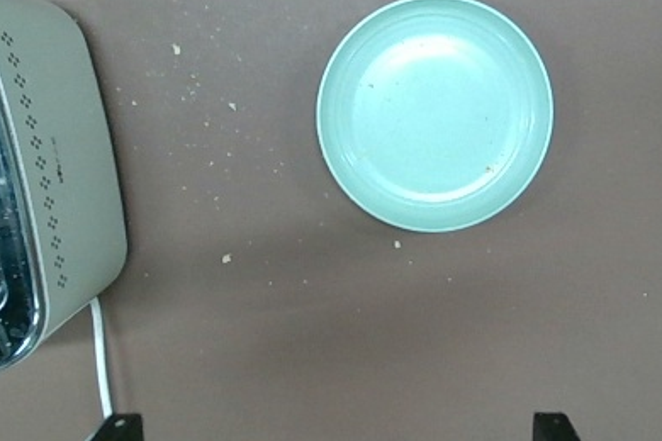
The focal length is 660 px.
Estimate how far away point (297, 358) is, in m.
0.601
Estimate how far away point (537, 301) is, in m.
0.604
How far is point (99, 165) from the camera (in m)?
0.520
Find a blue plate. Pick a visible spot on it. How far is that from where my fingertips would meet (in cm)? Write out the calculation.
Where the fingertips would meet: pixel (341, 427), depth ≈ 16.4 cm
Blue plate: pixel (435, 104), depth ≈ 56.9 cm
Forward = object depth - fingertip depth = 56.9 - 16.4 = 40.5 cm
Right of the fingertips ≈ 5.6 cm
Down from the fingertips ≈ -12.7 cm
Straight-line distance = sqrt(forward^2 + right^2 + down^2) = sqrt(40.5^2 + 5.6^2 + (-12.7)^2) = 42.8 cm
